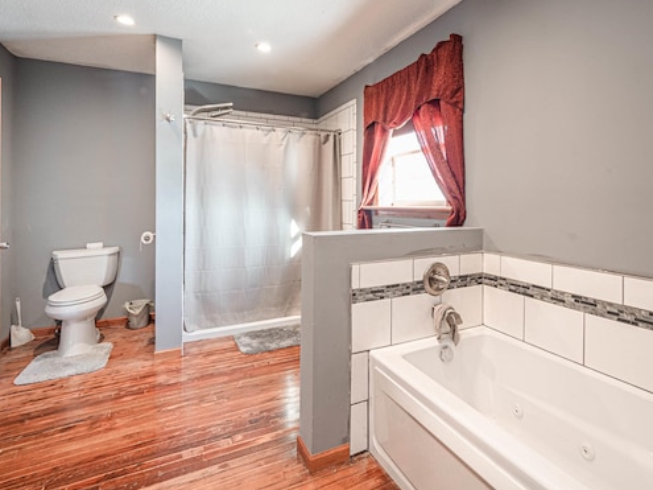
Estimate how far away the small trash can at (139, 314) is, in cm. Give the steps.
Edges: (137, 299), (137, 329)
Actual size ≈ 26.9 cm
Apparent size = 329 − 299 = 30 px
Focal length ≈ 360 px
Distance = focal length × actual size / apparent size = 360 × 26.9 / 30 = 322.8 cm
